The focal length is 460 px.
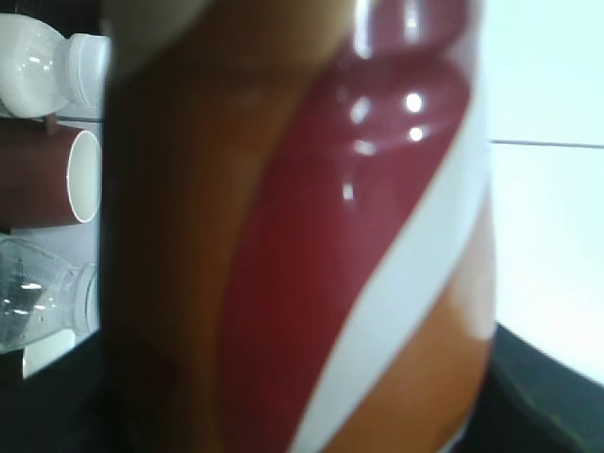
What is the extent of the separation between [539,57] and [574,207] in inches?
6.20

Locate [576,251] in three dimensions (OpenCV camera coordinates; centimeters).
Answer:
(28.4, 4.4, 48.7)

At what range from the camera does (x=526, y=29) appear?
468 mm

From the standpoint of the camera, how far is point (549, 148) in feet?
1.558

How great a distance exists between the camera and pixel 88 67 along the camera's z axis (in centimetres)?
24.5

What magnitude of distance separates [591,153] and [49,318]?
506 millimetres

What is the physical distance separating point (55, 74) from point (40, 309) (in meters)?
0.121

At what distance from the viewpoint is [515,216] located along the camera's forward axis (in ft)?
1.560

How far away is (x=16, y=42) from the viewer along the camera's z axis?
0.754 ft

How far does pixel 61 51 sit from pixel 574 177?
18.57 inches

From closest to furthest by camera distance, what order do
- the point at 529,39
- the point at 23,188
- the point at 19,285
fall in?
the point at 19,285
the point at 23,188
the point at 529,39

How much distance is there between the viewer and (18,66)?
0.760 feet

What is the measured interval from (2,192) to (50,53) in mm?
153

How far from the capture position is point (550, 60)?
0.470m

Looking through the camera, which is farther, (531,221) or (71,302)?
(531,221)

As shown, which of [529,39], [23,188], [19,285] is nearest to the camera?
[19,285]

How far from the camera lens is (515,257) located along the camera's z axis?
0.479 meters

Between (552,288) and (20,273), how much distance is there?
47.5 centimetres

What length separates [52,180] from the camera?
344 millimetres

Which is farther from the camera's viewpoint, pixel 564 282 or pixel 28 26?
pixel 564 282

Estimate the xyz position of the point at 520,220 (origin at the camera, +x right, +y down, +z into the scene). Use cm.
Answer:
(22.1, 1.1, 47.7)

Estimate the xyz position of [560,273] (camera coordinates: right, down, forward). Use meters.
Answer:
(0.266, 0.066, 0.485)

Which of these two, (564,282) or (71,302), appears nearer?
(71,302)
